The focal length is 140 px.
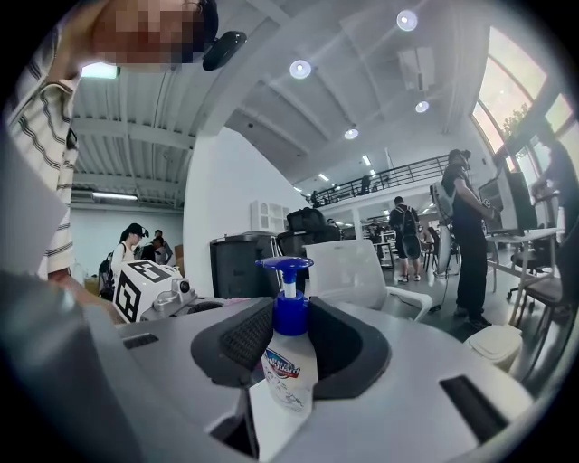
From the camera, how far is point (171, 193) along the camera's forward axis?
2708 mm

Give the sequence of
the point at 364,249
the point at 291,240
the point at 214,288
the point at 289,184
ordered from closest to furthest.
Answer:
the point at 364,249
the point at 291,240
the point at 214,288
the point at 289,184

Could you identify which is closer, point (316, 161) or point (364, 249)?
point (364, 249)

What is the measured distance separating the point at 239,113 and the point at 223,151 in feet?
10.18

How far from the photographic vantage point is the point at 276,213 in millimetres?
2957

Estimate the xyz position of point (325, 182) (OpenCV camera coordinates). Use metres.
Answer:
(1.912, -2.630, 7.051)

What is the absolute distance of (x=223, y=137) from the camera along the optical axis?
7.800 feet

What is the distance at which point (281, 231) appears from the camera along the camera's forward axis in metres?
3.01

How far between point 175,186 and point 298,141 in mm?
5370

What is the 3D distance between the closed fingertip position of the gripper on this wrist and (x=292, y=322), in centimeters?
2.4

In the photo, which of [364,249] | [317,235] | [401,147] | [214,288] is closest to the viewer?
[364,249]

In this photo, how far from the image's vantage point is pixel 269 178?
10.501 feet

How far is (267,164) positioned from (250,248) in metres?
2.82

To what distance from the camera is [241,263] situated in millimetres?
1103

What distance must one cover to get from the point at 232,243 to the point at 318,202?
604.4 centimetres

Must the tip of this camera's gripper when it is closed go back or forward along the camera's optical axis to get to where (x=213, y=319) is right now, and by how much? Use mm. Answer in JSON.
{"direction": "back", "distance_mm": 46}

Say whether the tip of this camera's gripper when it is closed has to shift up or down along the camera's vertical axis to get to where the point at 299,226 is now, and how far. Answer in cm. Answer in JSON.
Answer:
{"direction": "up", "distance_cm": 8.3}

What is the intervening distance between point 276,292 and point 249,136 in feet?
19.72

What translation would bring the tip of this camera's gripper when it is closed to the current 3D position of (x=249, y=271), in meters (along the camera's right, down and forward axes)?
(-0.332, 0.290, 0.985)

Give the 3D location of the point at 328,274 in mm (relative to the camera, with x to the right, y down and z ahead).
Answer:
(227, 255, 760)

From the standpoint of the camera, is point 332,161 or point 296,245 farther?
point 332,161

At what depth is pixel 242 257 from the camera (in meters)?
1.11

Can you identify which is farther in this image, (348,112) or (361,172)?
(361,172)

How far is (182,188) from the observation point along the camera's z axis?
99.20 inches

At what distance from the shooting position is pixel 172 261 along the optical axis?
108.49 inches

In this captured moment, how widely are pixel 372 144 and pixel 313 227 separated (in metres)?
6.28

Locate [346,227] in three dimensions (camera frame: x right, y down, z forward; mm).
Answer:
(2651, -156, 6189)
